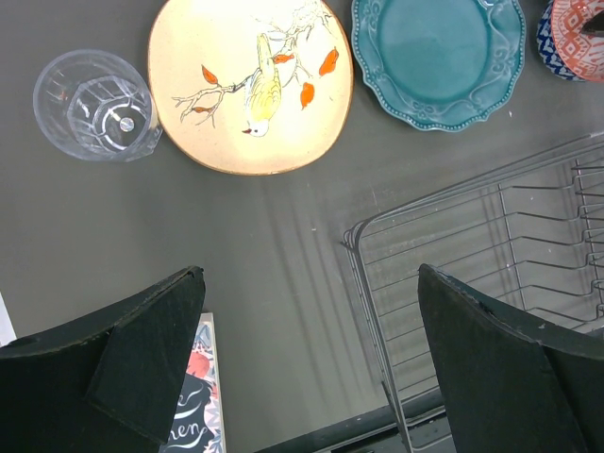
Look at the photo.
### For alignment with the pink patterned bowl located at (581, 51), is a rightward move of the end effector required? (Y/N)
Y

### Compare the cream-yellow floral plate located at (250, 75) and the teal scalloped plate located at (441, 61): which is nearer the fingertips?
cream-yellow floral plate

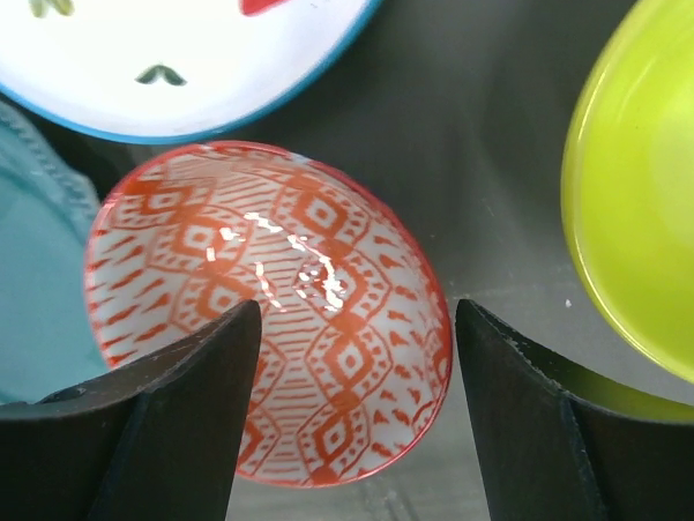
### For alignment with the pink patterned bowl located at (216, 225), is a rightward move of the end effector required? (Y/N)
N

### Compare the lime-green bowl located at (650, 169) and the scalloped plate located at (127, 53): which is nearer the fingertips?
lime-green bowl

